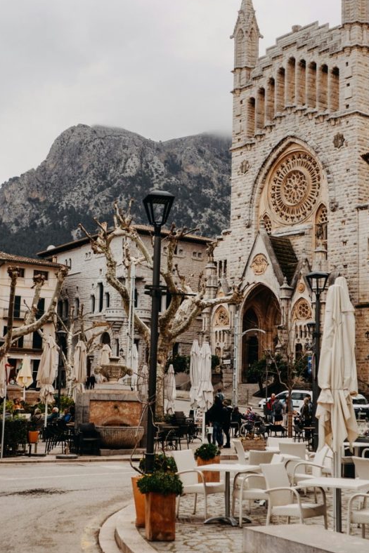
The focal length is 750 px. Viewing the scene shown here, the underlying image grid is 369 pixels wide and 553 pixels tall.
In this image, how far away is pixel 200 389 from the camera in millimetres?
27197

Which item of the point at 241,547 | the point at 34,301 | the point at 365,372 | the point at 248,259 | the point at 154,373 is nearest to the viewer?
the point at 241,547

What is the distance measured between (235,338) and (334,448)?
3984cm

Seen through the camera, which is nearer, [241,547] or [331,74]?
[241,547]

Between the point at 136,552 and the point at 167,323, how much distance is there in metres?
18.7

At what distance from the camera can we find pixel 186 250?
221ft

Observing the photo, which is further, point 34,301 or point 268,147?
point 268,147

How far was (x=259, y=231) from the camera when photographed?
5204 cm

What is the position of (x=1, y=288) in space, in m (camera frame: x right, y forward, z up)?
(-15.77, 65.07, -0.99)

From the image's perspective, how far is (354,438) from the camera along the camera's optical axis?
10.1m

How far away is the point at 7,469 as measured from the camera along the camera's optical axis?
18.1 meters

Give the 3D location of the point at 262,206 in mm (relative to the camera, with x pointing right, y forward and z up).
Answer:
(5722, 54946, 5129)

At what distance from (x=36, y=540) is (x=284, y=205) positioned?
149ft

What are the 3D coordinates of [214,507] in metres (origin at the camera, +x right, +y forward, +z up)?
(0.50, 12.49, -3.80)

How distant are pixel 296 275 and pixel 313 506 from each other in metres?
39.7

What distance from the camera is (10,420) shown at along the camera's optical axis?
20.9 meters

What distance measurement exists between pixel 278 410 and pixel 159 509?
879 inches

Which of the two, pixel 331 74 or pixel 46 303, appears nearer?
pixel 331 74

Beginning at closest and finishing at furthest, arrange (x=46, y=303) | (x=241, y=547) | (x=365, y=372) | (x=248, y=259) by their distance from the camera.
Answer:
(x=241, y=547) → (x=365, y=372) → (x=248, y=259) → (x=46, y=303)

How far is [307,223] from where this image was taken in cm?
5119

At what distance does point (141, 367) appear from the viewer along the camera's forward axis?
32497 millimetres

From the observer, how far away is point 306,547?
6.84 m

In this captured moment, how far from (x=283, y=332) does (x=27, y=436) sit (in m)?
26.9
